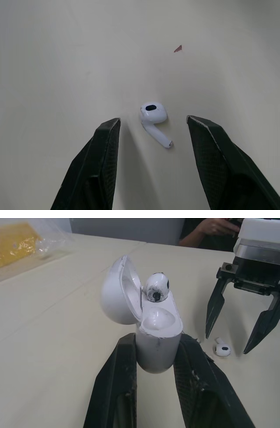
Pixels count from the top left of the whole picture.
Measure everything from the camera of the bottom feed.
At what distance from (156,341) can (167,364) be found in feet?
0.052

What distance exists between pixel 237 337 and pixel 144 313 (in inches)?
8.01

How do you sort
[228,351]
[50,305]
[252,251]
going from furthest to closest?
[50,305]
[228,351]
[252,251]

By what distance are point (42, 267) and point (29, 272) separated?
0.032 m

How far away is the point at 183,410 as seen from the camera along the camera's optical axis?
2.87 inches

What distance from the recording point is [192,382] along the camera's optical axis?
0.062m

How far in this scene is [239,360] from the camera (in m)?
0.200

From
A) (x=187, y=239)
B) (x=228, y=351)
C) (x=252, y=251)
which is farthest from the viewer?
(x=187, y=239)

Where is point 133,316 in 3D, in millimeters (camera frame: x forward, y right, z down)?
(70, -3, -2)

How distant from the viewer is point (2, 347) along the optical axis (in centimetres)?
20.9

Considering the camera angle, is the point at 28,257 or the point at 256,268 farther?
the point at 28,257

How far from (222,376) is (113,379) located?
0.135 feet

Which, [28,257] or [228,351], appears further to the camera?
[28,257]

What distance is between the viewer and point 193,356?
0.222 ft

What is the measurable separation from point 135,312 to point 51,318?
0.738 ft

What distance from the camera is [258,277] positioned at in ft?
0.536

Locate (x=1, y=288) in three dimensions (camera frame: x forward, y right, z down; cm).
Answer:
(32.9, -27.0, -6.7)

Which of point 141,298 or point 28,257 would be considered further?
point 28,257

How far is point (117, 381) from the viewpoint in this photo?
6.1 cm

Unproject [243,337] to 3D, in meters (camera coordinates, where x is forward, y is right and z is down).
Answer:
(0.232, 0.139, 0.019)

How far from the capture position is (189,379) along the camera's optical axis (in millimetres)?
65

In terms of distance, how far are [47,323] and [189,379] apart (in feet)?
0.785

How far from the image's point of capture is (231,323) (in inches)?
9.88
